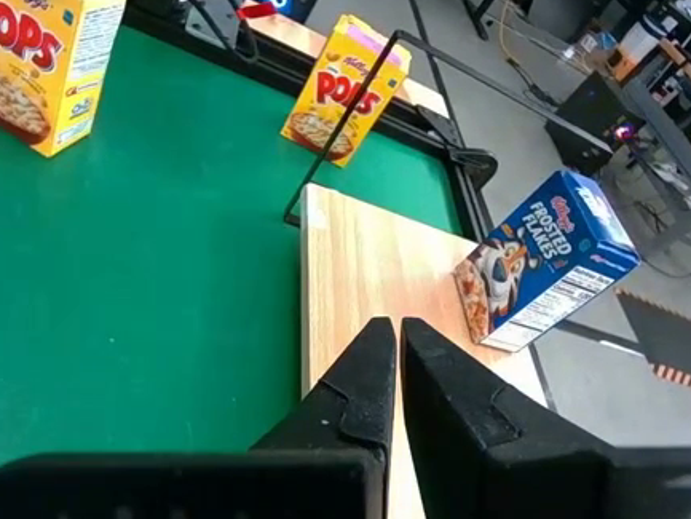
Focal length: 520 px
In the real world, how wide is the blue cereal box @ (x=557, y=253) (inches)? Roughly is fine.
3 inches
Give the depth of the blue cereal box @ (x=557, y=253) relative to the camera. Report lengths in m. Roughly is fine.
0.34 meters
